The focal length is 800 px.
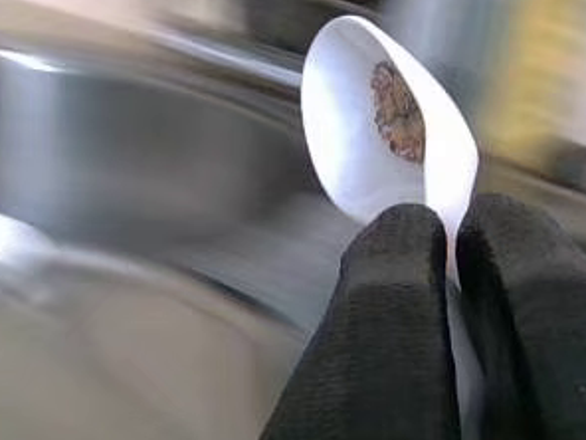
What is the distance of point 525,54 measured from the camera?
54.3 cm

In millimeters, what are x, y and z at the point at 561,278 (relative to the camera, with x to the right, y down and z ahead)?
(25, 5, 73)

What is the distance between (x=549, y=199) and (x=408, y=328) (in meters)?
0.48

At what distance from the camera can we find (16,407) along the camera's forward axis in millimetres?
260

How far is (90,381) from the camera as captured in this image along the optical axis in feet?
0.92

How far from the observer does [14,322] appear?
0.31 metres

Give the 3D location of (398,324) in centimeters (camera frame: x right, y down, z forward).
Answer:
(0.9, 0.9, 6.8)

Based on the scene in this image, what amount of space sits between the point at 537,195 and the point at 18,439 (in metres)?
0.38

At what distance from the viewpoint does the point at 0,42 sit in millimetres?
673

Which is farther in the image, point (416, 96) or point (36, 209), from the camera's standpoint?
point (36, 209)

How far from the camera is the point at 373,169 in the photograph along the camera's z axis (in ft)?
0.48

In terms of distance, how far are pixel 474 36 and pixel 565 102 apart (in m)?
0.09

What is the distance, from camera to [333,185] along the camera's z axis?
0.503ft

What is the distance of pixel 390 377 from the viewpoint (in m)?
0.06

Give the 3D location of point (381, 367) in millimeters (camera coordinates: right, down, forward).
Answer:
(7, 12, 64)

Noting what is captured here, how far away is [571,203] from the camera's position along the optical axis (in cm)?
52.5

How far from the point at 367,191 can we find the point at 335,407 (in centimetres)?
8.7

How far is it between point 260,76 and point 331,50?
494 millimetres
